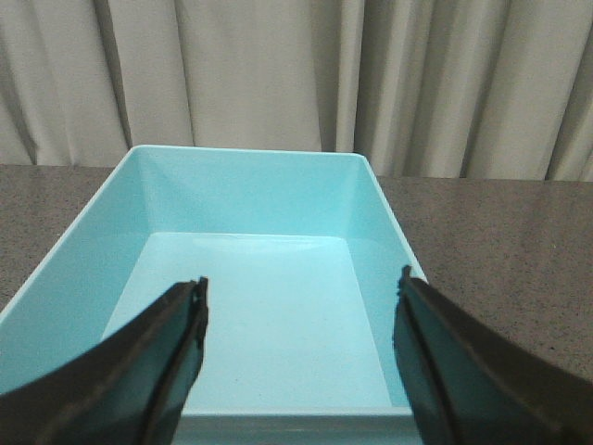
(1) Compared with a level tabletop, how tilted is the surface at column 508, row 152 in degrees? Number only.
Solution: 87
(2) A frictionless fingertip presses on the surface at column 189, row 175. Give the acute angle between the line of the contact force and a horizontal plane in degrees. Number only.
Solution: 1
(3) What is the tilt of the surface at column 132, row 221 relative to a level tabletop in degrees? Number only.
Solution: 88
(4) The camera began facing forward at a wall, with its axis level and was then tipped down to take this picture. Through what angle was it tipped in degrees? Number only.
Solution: 30
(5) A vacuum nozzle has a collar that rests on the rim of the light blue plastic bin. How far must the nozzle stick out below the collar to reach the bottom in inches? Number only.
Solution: 4.0
